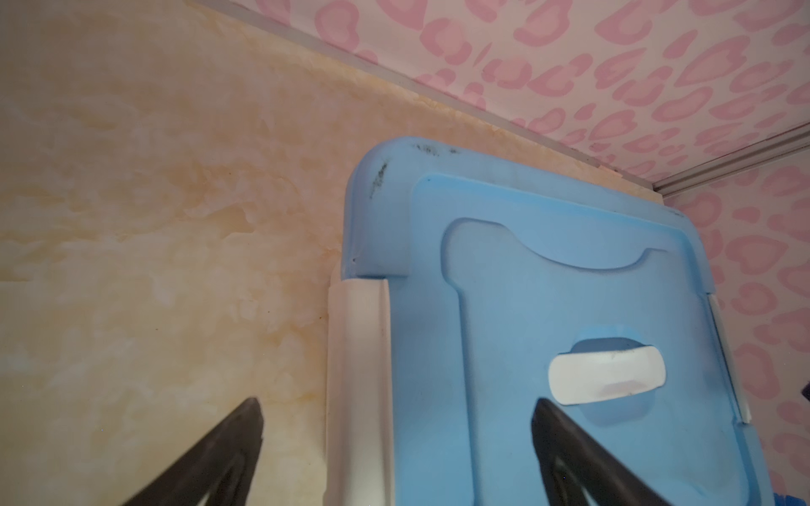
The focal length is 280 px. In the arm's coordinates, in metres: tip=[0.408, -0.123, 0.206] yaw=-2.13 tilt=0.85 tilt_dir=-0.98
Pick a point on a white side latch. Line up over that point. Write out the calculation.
White side latch: at (357, 372)
Going straight down, the gripper lands at: (376, 408)
Error right in the image ≈ -0.007 m
Error up in the image ≈ 0.012 m
Image right, in the arm's axes = (cos(yaw), sin(yaw)) = (cos(-2.13), sin(-2.13)) = (-0.531, -0.848)
Image up, in the arm's axes = (-sin(yaw), cos(yaw)) = (0.848, -0.531)
Move = error right × image right + error up × image up = -0.007 × (-0.531, -0.848) + 0.012 × (0.848, -0.531) = (0.014, 0.000) m
Goal = tip + move = (0.408, -0.123) + (0.014, 0.000) = (0.422, -0.123) m
Length of the move = √(0.014² + 0.000²) = 0.014 m
Lined up already (within 0.02 m)? 0.014 < 0.02, so yes
